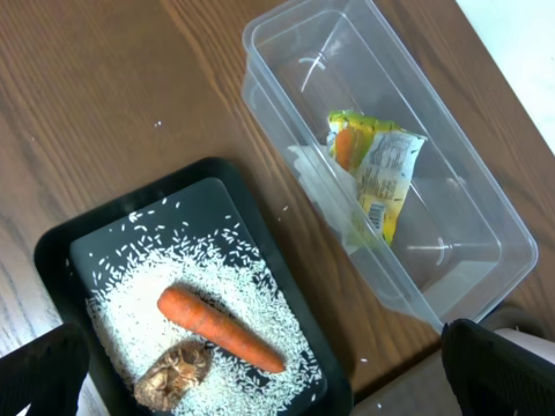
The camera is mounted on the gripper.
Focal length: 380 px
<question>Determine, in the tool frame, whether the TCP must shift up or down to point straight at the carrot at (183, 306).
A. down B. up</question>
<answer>A</answer>
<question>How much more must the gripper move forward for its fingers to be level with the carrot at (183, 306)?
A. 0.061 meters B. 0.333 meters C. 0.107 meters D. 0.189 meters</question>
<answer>D</answer>
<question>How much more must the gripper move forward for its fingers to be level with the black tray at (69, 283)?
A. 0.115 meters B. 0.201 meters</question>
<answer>B</answer>
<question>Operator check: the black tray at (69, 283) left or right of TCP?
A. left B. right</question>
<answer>A</answer>
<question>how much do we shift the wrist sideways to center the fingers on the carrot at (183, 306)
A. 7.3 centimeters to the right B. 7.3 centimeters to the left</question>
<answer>B</answer>
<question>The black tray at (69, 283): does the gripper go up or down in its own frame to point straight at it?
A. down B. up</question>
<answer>A</answer>
